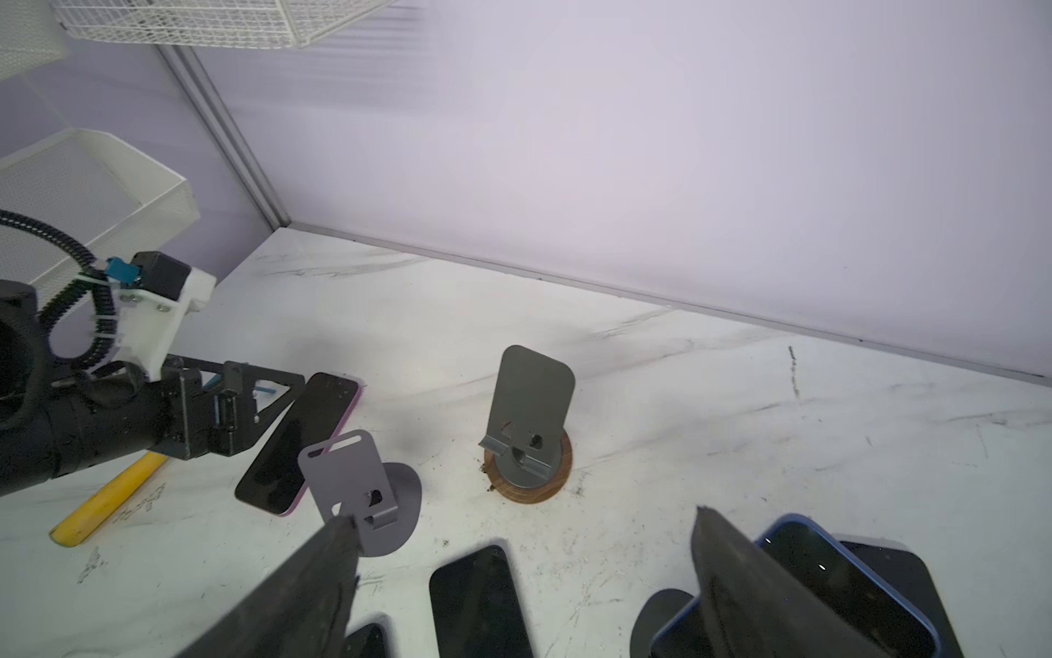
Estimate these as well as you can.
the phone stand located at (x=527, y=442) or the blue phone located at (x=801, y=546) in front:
blue phone
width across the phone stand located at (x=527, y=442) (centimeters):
7.4
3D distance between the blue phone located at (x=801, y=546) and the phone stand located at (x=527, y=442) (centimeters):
19.9
